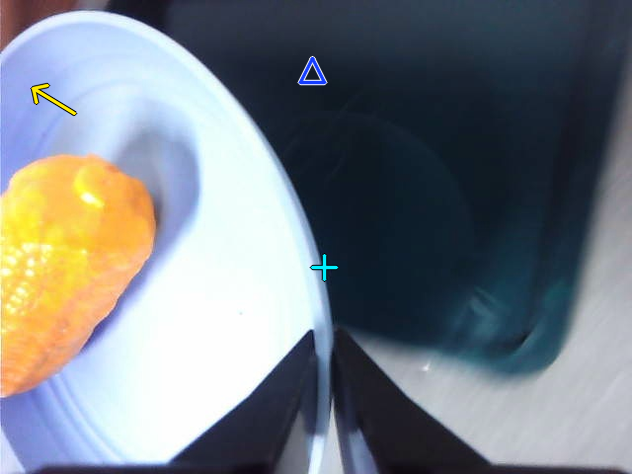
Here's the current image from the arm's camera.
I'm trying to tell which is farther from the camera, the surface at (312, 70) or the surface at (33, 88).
the surface at (312, 70)
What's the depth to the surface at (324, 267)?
215mm
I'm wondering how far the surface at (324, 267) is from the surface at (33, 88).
136mm
